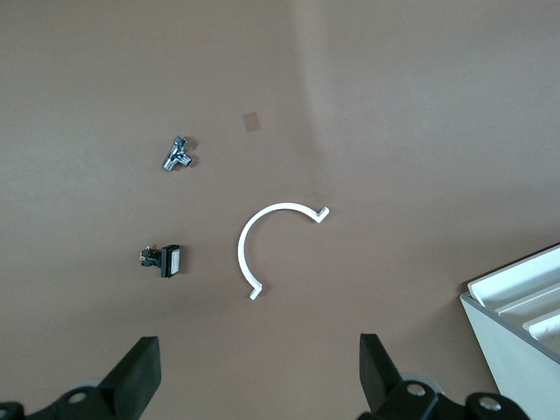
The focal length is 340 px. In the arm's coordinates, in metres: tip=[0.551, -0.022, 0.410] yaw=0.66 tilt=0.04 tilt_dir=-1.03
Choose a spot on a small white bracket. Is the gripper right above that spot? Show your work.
Small white bracket: at (283, 206)
Where the gripper would land: (278, 219)
Gap right in the image ≈ 0.009 m
Gap up in the image ≈ 0.022 m
Image right, in the arm's axes = (cos(yaw), sin(yaw)) = (cos(0.66), sin(0.66)) = (0.790, 0.613)
Image up, in the arm's axes = (-sin(yaw), cos(yaw)) = (-0.613, 0.790)
Move = gap right × image right + gap up × image up = 0.009 × (0.790, 0.613) + 0.022 × (-0.613, 0.790) = (-0.006, 0.023) m
New position = tip + move = (0.551, -0.022) + (-0.006, 0.023) = (0.545, 0.001) m
Length of the move = √((-0.006)² + 0.023²) = 0.024 m
Lined up (within 0.02 m)? 0.024 ≥ 0.02, so no
